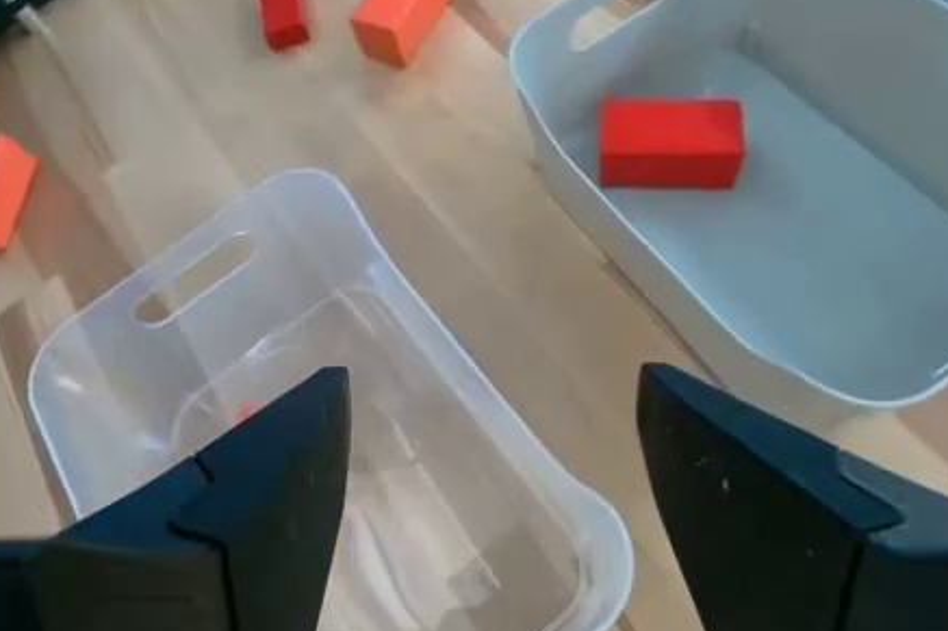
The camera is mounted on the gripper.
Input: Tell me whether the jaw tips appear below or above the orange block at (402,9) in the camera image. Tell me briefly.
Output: In the camera image, the jaw tips are below the orange block at (402,9).
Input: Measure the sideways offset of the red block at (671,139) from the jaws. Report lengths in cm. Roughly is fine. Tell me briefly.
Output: From here, 9 cm right.
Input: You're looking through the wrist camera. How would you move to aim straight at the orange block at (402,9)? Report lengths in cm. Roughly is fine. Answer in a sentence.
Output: The move is 3 cm left and 6 cm up.
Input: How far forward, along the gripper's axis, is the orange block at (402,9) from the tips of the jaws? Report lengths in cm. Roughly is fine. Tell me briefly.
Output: 31 cm in the pointing direction.
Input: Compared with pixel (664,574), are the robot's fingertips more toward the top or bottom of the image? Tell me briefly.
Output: The robot's fingertips are nearer the top of the image than pixel (664,574).
